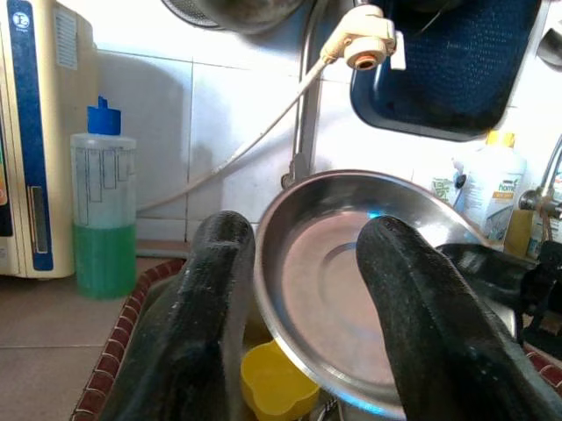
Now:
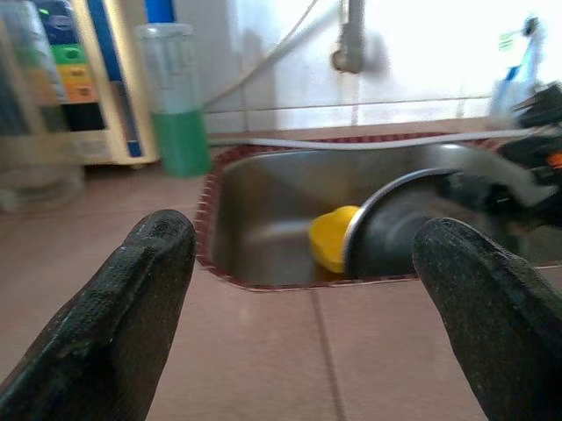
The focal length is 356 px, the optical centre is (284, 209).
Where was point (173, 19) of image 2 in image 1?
[117, 132]
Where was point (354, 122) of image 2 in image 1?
hidden
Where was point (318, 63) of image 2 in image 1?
[267, 183]
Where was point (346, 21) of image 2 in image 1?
[296, 151]
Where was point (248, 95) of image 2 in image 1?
[192, 204]
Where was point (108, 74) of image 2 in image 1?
[26, 178]
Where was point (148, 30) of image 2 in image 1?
[85, 141]
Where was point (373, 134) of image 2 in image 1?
hidden
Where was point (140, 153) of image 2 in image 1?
[49, 267]
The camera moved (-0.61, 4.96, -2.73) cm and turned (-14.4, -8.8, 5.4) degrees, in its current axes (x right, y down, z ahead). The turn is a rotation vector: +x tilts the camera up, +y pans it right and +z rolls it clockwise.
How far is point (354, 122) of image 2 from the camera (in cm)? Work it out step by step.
Same point in image 1: hidden, so can't triangulate
Depth by eye ≈ 59.9 cm
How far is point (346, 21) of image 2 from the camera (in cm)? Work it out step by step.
Same point in image 1: (296, 151)
Lens distortion: small
Without the rotation = (296, 151) rotated by (14.4, 8.8, -5.4) degrees = (344, 47)
Disparity in y = 47 - 21 = 26 px
Pixels from centre = 47 - 209 = -162 px
Depth = (focal length * move down - pixels from centre * move ahead) / disparity = (356 * 4.96 - (-162) * (-2.73)) / 26 = (1765.76 - 442.26) / 26 = 1323.5 / 26 = 50.9 cm
